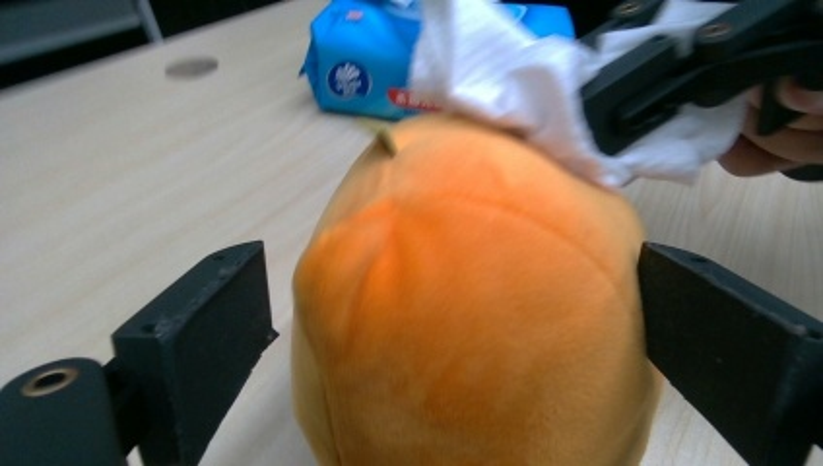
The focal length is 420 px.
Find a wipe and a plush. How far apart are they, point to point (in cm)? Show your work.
Wipe: at (505, 80), depth: about 10.4 cm
Plush: at (466, 321), depth: about 8.5 cm
Offset in the image plane: about 5.7 cm
Depth offset = 10.4 - 8.5 = 1.9 cm
Distance = sqrt(offset in the image plane^2 + depth offset^2) = sqrt(5.7^2 + 1.9^2) = 6.0 cm
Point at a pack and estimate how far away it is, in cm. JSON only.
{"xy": [358, 66], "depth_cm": 30.9}
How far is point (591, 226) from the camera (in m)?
0.096
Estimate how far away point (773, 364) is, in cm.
6.1
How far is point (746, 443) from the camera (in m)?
0.066
